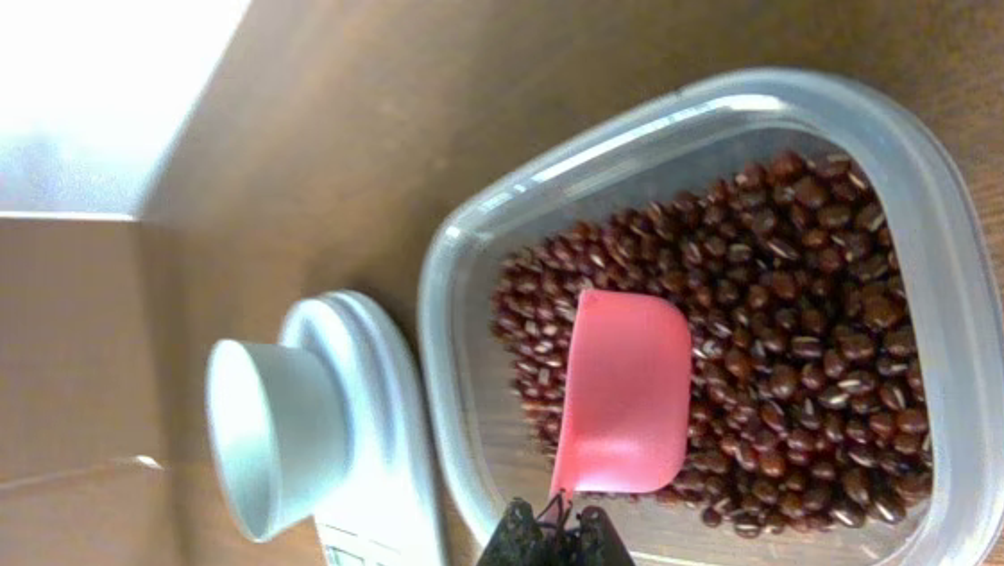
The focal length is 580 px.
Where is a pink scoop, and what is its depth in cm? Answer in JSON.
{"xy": [621, 446], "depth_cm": 10.3}
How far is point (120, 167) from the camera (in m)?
0.82
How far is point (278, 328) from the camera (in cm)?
52.9
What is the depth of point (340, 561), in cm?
42.4
